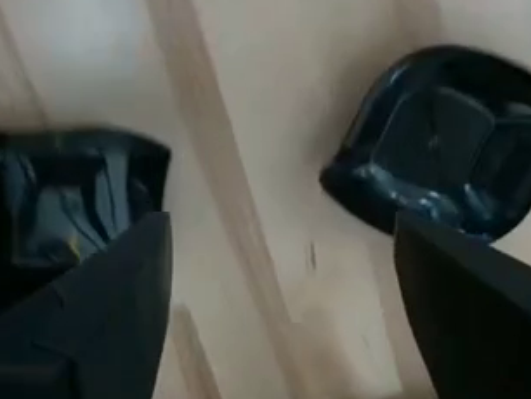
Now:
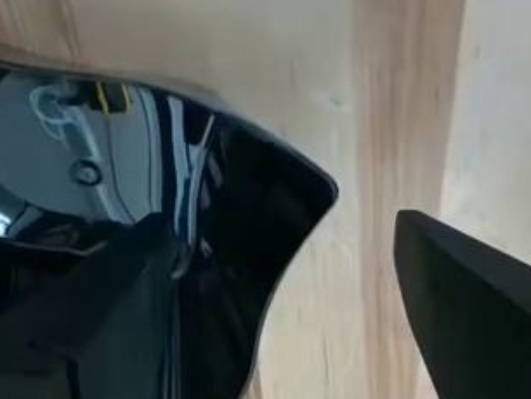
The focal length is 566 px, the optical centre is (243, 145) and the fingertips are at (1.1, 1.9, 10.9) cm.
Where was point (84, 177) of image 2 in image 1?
[69, 206]
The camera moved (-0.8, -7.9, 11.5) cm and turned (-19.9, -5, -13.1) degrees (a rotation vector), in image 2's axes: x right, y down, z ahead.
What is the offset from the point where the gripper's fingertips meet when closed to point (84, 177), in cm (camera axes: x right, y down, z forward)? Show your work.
In image 1: (69, 206)
Lens distortion: small
Corrected for the turn = (69, 206) rotated by (19.9, 5, 13.1) degrees = (130, -28)
Disparity in y = -28 - 177 = -205 px
Pixels from centre = -28 - 145 = -173 px
Depth = (focal length * move down - pixels from centre * move ahead) / disparity = (566 * (-7.9) - (-173) * 11.5) / (-205) = (-4471.4 - (-1989.5)) / (-205) = -2481.9 / (-205) = 12.1 cm
Right of the camera = (x - centre x) * depth / focal length = (84 - 243) * 12.1 / 566 = -3.4 cm
Down from the camera = (y - centre y) * depth / focal length = (177 - 145) * 12.1 / 566 = 0.7 cm
From the fingertips = (right, down, depth) - fingertips = (-3.4, 0.7, 12.1) - (1.1, 1.9, 10.9) = (-4.5, -1.2, 1.2) cm
Between the fingers? no
